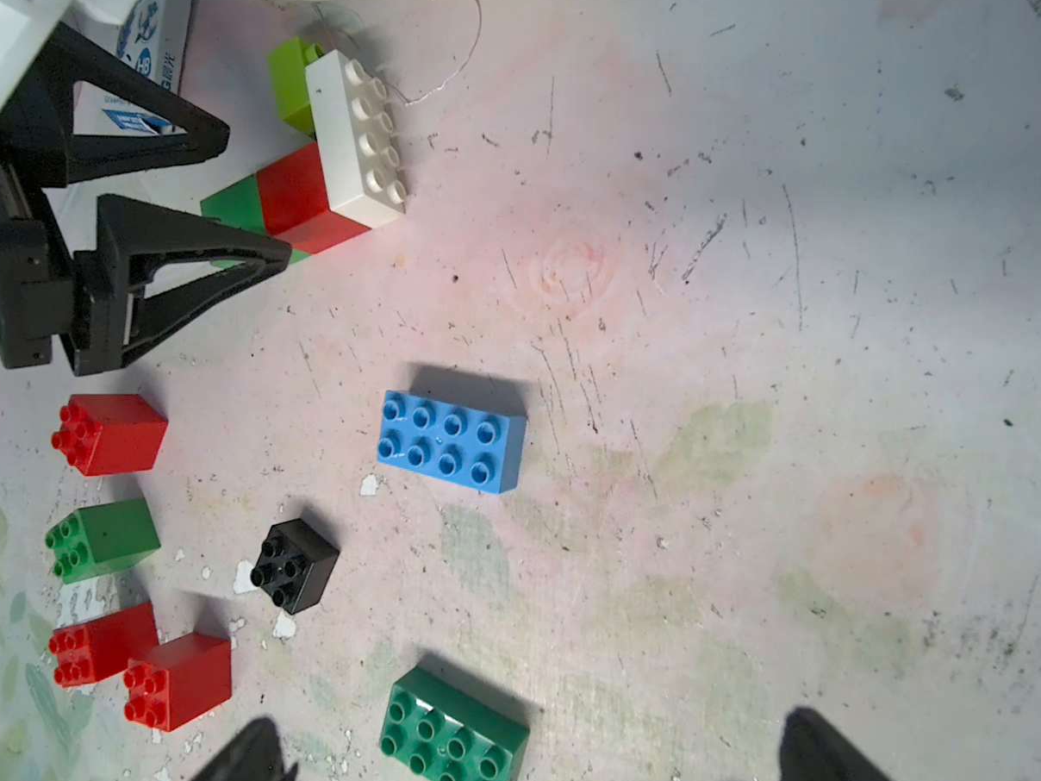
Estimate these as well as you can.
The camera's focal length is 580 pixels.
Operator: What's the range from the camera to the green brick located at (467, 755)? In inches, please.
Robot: 10.1 inches
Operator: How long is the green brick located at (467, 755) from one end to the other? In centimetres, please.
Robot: 6.5 centimetres
